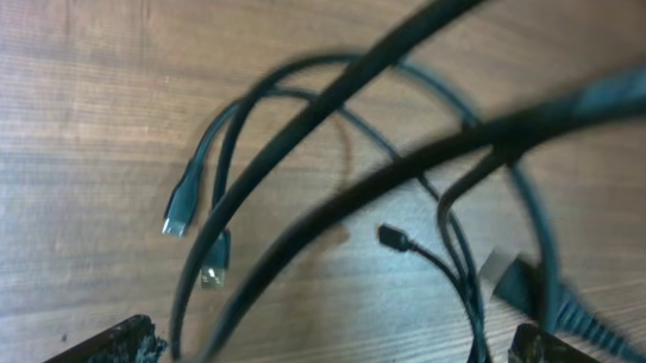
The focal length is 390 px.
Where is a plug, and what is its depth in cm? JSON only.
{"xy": [217, 256], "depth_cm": 23.8}
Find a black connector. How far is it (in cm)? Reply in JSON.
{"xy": [186, 194], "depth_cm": 23.0}
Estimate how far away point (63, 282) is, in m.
0.20
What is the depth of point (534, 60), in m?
0.40
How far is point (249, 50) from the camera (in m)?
0.25
